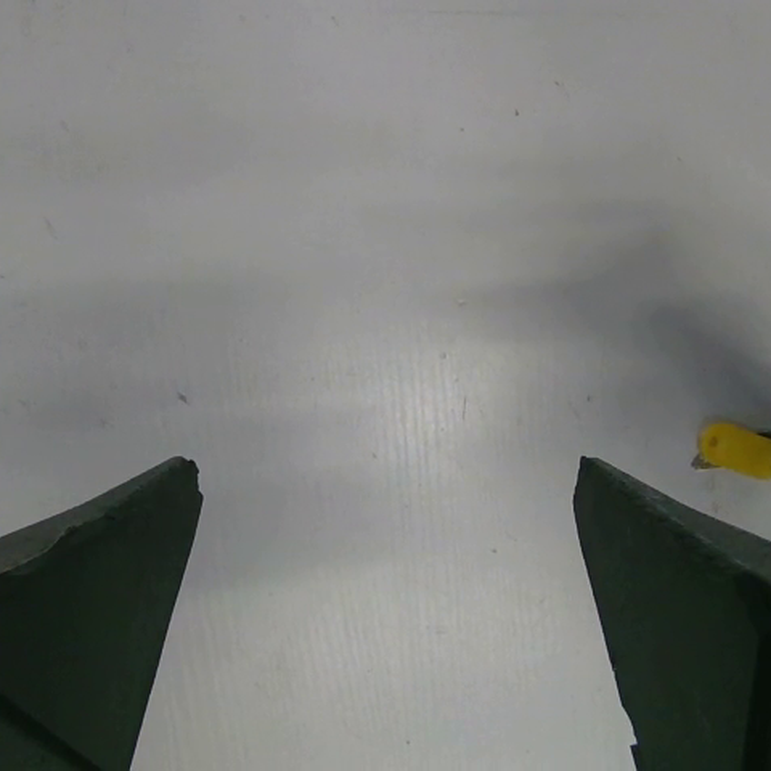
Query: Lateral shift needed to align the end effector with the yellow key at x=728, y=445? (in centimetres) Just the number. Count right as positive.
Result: +17.4
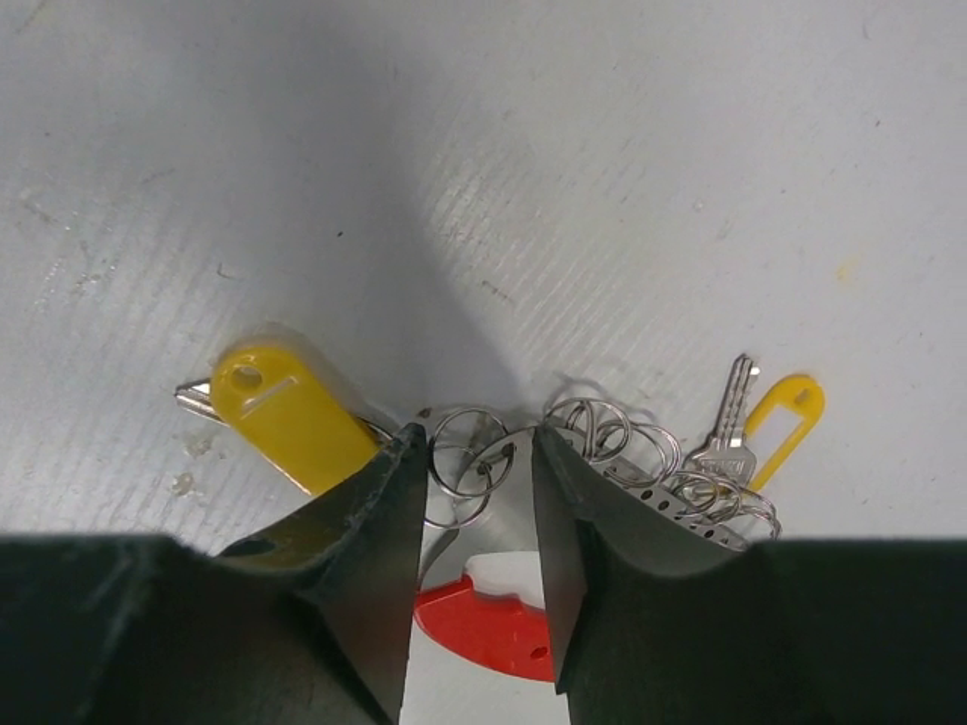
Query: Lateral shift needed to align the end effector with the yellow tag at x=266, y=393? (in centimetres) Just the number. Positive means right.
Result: -4.8
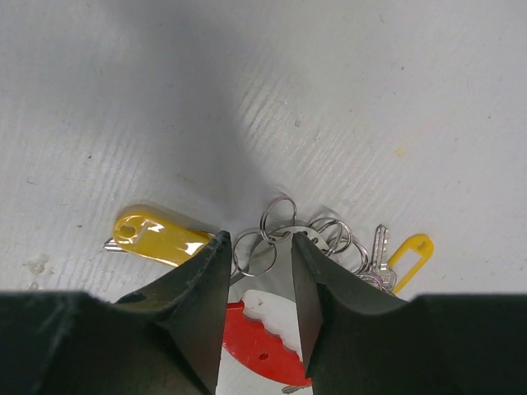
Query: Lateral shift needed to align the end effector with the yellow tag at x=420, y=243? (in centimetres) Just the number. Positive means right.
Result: +10.0
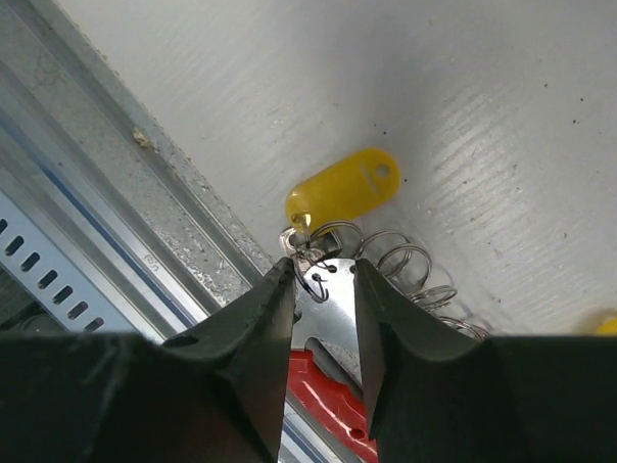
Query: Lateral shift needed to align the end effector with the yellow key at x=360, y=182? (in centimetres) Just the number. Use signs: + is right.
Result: +1.4
